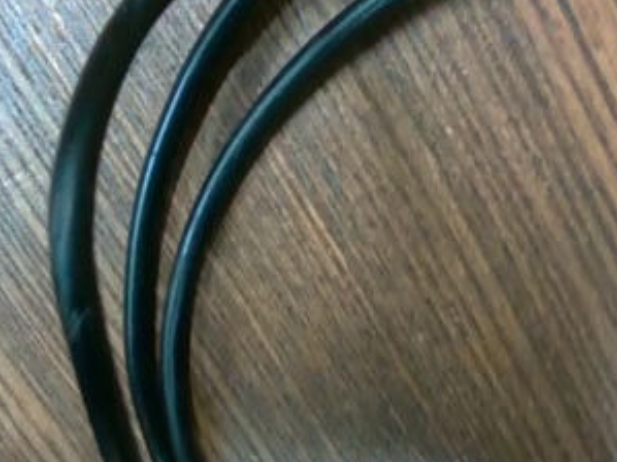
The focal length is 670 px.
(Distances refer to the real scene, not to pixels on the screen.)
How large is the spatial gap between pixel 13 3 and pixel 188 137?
29 millimetres

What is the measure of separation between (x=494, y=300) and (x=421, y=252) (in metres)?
0.01

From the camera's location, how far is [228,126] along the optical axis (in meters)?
0.09

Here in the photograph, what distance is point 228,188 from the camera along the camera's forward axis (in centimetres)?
9.1

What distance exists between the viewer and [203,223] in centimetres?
9.1

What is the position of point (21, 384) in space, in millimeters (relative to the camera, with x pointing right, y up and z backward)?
(-43, -23, -97)

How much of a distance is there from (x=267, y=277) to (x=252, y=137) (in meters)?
0.02

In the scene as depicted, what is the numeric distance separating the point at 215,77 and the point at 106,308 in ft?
0.12

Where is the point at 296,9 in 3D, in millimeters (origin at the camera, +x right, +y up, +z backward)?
(-2, 28, -89)

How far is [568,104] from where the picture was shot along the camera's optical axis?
3.55 inches

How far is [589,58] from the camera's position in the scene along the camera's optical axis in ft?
0.29

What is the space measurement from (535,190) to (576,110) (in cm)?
1.1

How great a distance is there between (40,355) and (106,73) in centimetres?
4.2

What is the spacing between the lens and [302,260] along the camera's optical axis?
94 millimetres

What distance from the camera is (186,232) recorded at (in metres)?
0.09

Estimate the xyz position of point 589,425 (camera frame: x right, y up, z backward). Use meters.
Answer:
(0.041, -0.028, -0.096)

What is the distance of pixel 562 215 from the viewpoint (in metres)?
0.09

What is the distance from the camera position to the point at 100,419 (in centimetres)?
9.7
